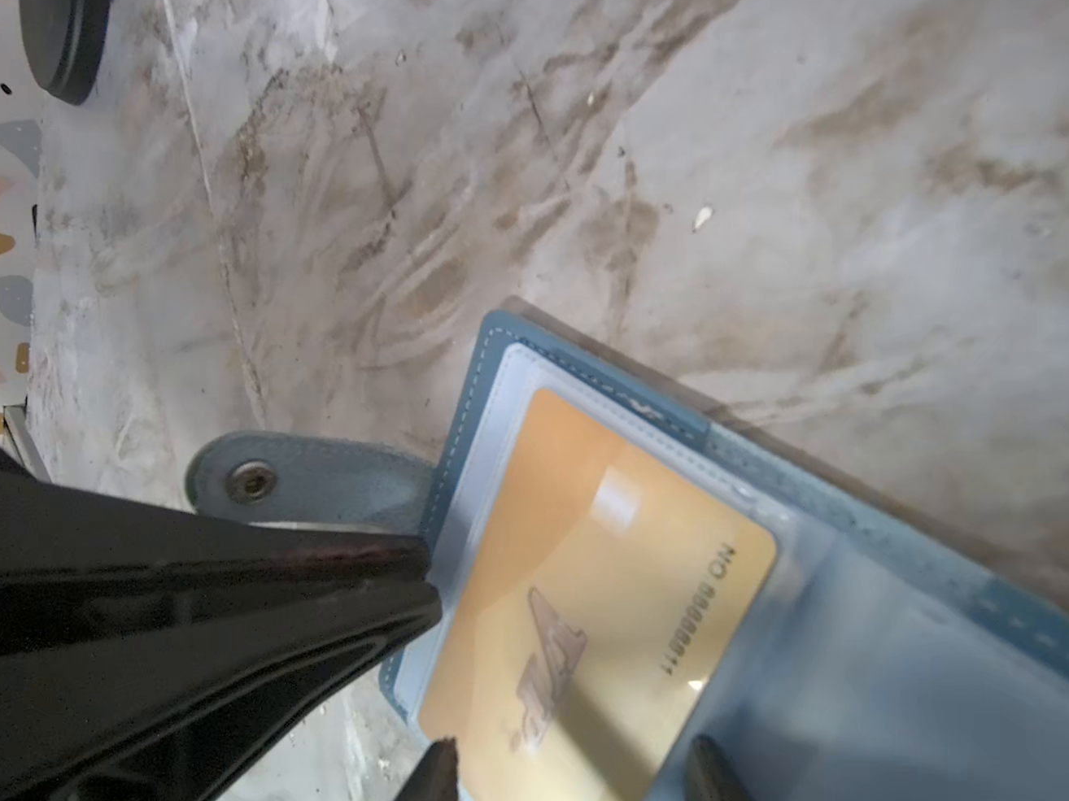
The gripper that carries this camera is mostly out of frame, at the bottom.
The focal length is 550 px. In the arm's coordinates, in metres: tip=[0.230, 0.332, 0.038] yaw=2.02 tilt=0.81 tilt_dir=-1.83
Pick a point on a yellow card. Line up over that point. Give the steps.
Yellow card: at (618, 572)
Going straight down, the gripper lands at: (597, 746)
Error right in the picture: about 0.006 m
Error up in the picture: about 0.030 m
Picture right, in the arm's axes = (cos(yaw), sin(yaw)) = (cos(2.02), sin(2.02)) = (-0.434, 0.901)
Picture up, in the arm's axes = (-sin(yaw), cos(yaw)) = (-0.901, -0.434)
Move = error right * picture right + error up * picture up = 0.006 * (-0.434, 0.901) + 0.030 * (-0.901, -0.434) = (-0.030, -0.008) m
Target = tip + move = (0.230, 0.332) + (-0.030, -0.008) = (0.200, 0.324) m
Length of the move = sqrt((-0.030)^2 + (-0.008)^2) = 0.031 m
Lined up already (within 0.02 m)? 0.031 >= 0.02, so no
